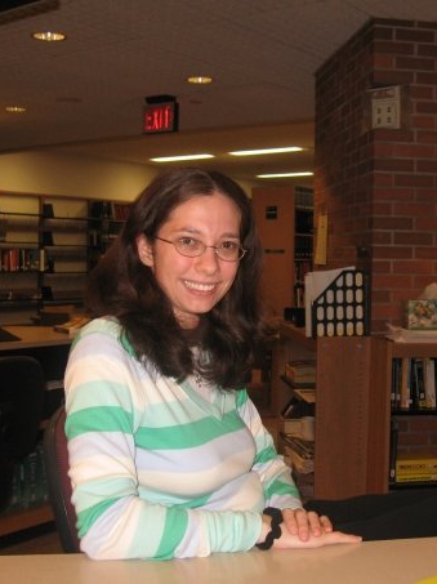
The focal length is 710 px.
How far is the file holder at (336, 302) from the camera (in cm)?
352.0
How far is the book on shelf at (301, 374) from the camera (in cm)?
397.3
